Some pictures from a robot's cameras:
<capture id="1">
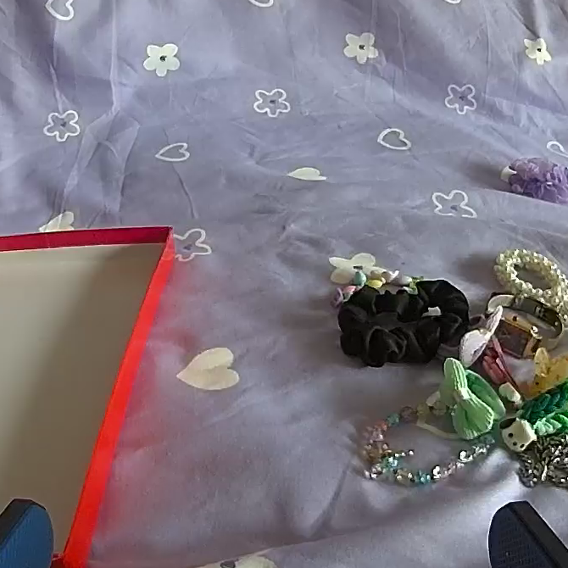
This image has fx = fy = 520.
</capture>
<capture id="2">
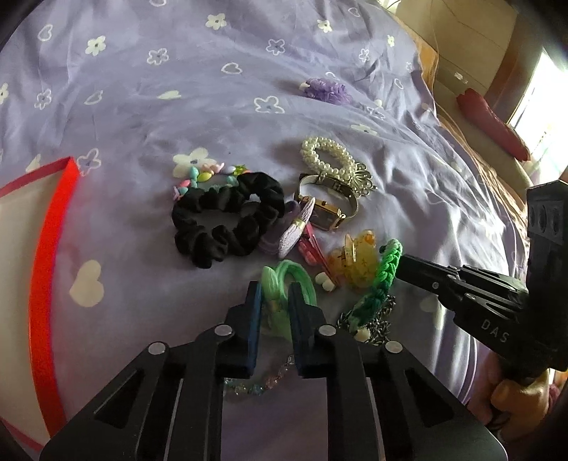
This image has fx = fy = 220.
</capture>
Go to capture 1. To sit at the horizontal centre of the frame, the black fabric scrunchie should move left.
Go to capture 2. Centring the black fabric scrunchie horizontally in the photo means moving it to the right.
